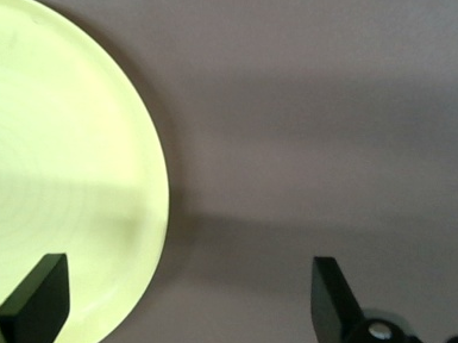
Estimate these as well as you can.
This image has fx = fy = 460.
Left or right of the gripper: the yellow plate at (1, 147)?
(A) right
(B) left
(B) left
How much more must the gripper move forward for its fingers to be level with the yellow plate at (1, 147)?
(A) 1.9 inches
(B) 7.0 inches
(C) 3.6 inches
(A) 1.9 inches
